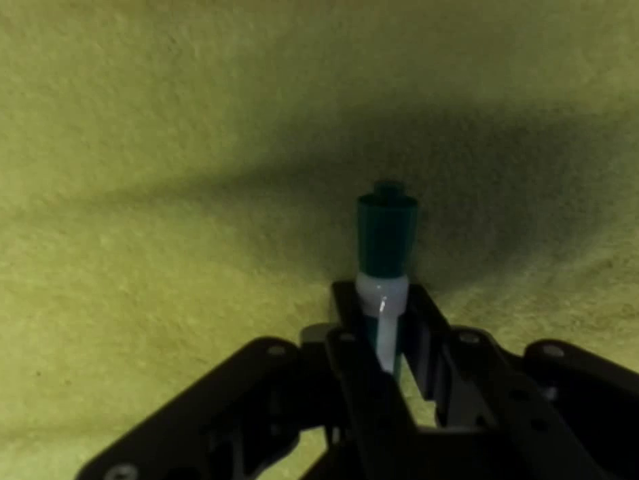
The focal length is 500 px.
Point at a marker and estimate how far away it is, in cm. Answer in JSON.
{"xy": [385, 206], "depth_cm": 15.1}
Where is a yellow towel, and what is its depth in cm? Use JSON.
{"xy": [134, 145], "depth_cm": 16.2}
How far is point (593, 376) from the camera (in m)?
0.110
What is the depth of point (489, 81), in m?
0.153
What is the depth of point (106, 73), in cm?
15.6
